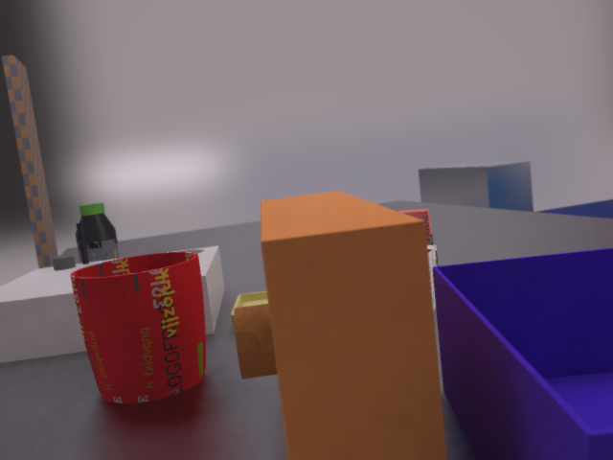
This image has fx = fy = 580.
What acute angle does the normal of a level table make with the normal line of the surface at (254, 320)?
39 degrees.
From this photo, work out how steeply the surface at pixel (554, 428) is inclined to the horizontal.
90 degrees.
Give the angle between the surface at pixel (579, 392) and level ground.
0 degrees.
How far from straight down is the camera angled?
83 degrees.
